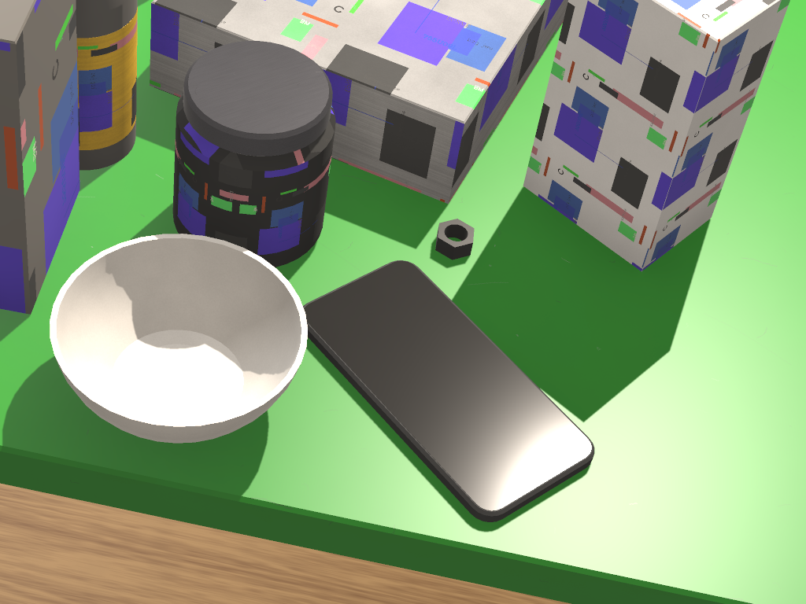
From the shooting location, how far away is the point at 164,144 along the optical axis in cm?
95.6

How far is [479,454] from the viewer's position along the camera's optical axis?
0.826 meters

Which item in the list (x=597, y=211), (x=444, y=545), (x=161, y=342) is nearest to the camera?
(x=444, y=545)

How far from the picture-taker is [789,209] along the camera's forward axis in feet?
3.230

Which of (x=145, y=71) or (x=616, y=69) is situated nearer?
(x=616, y=69)

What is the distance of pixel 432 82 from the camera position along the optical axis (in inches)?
36.43

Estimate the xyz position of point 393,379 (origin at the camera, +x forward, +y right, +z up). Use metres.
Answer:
(0.851, -0.005, -0.039)

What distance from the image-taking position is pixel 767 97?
3.448ft

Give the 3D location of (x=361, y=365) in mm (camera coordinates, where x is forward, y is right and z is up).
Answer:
(855, -21, -32)

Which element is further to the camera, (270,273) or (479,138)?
(479,138)

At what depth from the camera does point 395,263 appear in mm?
905

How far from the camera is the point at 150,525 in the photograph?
1.541 m

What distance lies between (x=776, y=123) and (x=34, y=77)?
0.471 metres

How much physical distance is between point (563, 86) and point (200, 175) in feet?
0.656

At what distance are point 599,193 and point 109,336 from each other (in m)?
0.275

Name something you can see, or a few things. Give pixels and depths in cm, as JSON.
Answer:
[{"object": "nut", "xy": [456, 232], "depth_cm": 93.2}, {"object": "jar", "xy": [254, 149], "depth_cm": 83.4}]

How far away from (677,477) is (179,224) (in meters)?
0.289

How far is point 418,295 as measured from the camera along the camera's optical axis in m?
0.892
